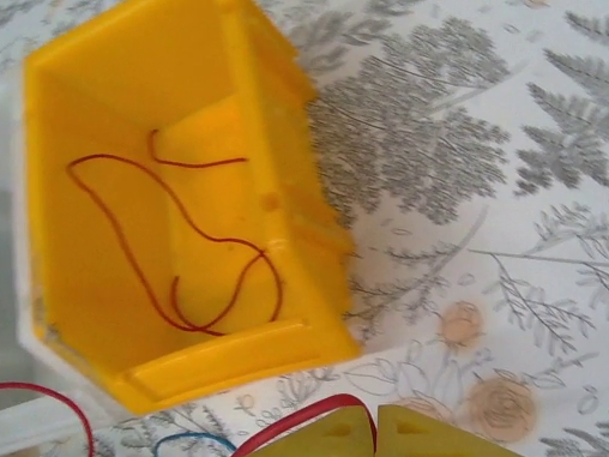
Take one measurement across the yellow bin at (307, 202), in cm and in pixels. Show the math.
Actual span ≈ 18.2 cm
Edges: (120, 3), (215, 392)
Span in pixels = sqrt((215 - 120)^2 + (392 - 3)^2) = 400 px
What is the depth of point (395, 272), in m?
0.225
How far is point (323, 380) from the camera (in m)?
0.228
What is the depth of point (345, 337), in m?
0.187
